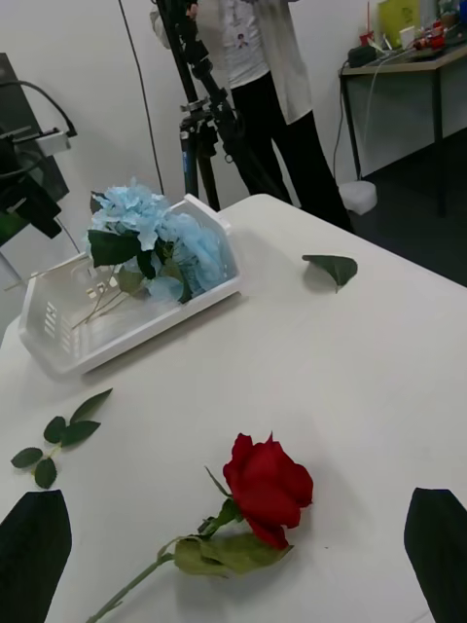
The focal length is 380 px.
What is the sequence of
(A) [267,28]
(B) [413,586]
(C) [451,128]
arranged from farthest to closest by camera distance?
(C) [451,128] > (A) [267,28] > (B) [413,586]

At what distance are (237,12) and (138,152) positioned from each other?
106.7 cm

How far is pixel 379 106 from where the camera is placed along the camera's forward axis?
234.2 centimetres

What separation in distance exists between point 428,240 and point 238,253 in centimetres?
156.5

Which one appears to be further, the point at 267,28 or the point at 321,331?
the point at 267,28

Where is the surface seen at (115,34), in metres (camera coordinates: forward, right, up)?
(1.847, -0.554, 1.360)

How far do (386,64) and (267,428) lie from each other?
2.059 m

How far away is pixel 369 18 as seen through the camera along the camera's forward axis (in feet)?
6.759

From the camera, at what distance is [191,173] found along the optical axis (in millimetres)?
1107

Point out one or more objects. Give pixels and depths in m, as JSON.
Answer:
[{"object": "tripod", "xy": [198, 107], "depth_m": 1.072}, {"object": "red flower", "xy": [269, 484], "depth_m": 0.308}]

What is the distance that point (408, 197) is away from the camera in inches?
87.61

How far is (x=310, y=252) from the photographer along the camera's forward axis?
0.687 m

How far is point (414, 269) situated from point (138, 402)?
437 millimetres

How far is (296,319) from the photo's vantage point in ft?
1.816

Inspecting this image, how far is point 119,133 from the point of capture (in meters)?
2.072

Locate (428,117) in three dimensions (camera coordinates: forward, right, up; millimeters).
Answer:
(2474, 1307, 1280)

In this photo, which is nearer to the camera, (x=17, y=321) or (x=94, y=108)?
(x=17, y=321)

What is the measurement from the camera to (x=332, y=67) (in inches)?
84.58
